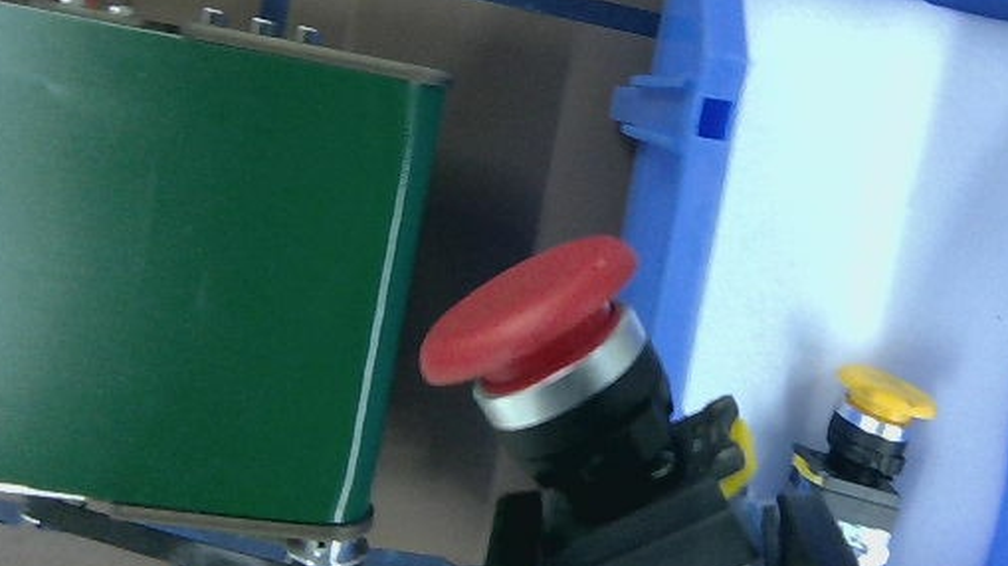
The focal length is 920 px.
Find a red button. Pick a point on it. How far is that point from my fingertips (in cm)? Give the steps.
Where the fingertips would meet: pixel (660, 547), depth: about 16.0 cm
Red button: pixel (541, 315), depth: about 14.9 cm
Ahead = object depth - fingertip depth = 14.9 - 16.0 = -1.1 cm
Right of the fingertips: about -2.0 cm
Down from the fingertips: about -4.1 cm
Total distance = sqrt(ahead^2 + right^2 + down^2) = sqrt((-1.1)^2 + (-2.0)^2 + (-4.1)^2) = 4.7 cm
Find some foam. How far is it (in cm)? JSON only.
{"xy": [907, 151], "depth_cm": 35.6}
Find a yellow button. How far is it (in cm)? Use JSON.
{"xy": [880, 394], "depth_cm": 33.7}
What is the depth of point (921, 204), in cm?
36.1
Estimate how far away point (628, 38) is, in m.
0.364
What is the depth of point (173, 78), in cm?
27.9
